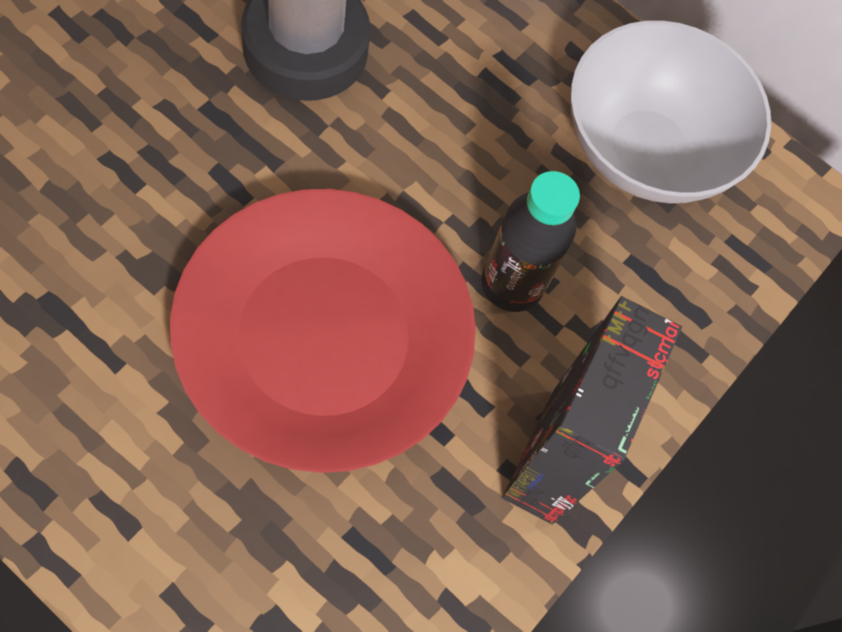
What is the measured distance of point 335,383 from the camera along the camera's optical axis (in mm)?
746

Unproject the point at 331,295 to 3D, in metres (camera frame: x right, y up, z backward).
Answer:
(-0.062, 0.014, -0.770)

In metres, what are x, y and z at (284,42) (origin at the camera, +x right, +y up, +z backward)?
(-0.099, 0.198, -0.800)

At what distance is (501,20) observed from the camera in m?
0.880

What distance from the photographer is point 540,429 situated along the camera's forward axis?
69.7cm

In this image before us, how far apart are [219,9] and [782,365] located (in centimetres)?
124.8

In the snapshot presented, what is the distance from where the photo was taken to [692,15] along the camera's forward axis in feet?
3.308

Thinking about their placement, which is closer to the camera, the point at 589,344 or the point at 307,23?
the point at 589,344

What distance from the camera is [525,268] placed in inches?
28.33

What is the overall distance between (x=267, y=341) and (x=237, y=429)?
70 mm

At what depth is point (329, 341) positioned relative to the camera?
0.757 m

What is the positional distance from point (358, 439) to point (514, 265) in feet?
0.500

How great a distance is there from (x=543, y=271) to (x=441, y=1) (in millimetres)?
279

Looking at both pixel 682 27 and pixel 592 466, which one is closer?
pixel 592 466

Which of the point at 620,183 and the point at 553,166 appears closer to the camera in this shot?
the point at 620,183

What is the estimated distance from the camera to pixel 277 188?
2.628ft

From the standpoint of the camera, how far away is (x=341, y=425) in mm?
732
